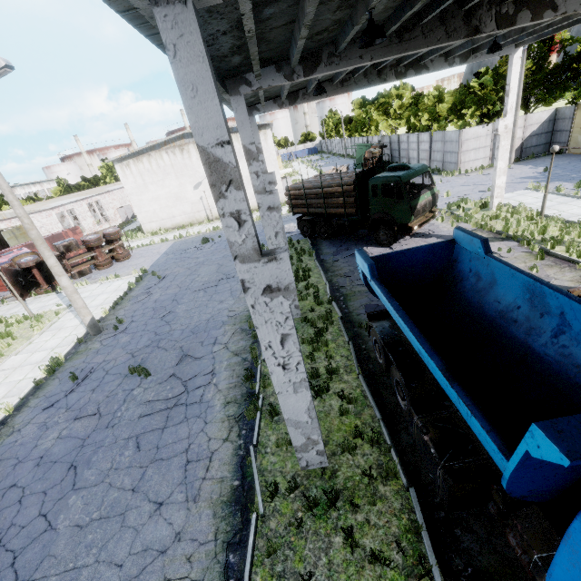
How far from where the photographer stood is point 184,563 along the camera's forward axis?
519cm

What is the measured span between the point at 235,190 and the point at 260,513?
583cm

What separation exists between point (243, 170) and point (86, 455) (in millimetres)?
28573

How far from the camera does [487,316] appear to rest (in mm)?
6426

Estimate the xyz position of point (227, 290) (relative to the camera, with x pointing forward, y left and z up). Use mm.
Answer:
(15281, 3319, 24)

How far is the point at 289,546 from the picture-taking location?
202 inches

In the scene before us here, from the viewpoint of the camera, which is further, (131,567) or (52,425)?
(52,425)

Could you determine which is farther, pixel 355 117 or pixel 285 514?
pixel 355 117

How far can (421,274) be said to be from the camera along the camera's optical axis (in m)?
8.20

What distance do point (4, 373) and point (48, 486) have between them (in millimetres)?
8285

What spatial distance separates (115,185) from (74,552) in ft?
190

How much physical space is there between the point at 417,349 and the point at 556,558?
2.99 m

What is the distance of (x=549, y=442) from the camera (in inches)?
90.0

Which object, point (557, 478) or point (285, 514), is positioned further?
point (285, 514)

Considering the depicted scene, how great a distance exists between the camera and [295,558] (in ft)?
16.2

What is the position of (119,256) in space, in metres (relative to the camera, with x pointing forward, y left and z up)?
(24.77, 14.59, 2.90)

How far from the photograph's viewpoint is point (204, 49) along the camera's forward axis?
2.96m

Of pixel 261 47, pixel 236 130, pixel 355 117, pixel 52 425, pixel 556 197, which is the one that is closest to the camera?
pixel 261 47

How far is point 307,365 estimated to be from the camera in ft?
29.7

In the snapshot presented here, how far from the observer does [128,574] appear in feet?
17.2

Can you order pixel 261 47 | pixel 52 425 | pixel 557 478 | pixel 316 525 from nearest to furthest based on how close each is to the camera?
pixel 557 478
pixel 316 525
pixel 261 47
pixel 52 425

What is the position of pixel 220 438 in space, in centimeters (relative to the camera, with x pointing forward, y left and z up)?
(738, 179, -375)

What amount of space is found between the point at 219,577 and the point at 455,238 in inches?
349
